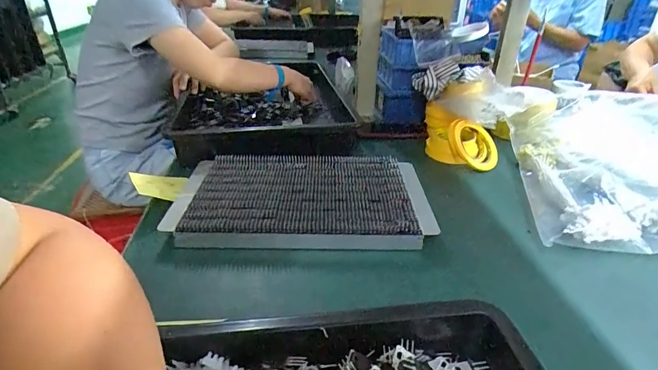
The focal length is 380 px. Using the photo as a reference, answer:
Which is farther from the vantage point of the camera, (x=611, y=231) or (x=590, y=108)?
(x=590, y=108)

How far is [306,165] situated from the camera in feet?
2.170

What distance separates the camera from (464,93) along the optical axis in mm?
784

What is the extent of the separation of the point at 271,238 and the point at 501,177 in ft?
1.497

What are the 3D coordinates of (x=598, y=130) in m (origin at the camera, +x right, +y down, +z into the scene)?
(0.544, -0.110, 0.764)

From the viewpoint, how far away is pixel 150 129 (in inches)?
38.79

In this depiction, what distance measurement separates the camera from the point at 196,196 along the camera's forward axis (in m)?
0.577

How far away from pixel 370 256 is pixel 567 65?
1921 mm

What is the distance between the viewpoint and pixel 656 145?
74.0 cm

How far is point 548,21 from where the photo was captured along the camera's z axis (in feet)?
5.898

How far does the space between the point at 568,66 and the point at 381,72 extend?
4.751 feet

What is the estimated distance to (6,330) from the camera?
224mm

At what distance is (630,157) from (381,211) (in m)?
0.565

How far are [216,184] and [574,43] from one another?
197.7cm

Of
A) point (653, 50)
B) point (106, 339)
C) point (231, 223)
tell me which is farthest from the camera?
point (653, 50)

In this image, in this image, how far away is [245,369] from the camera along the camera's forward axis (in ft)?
0.982

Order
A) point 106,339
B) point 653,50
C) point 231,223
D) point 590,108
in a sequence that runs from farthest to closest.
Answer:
point 653,50, point 590,108, point 231,223, point 106,339

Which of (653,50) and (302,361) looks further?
(653,50)

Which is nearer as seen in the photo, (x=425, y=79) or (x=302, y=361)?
(x=302, y=361)

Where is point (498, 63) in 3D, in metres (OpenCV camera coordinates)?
(0.465, -0.334, 1.039)

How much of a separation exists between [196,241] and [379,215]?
0.254 meters

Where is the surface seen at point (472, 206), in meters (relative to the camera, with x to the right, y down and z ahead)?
(0.234, 0.034, 0.617)

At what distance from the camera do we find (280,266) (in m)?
0.491
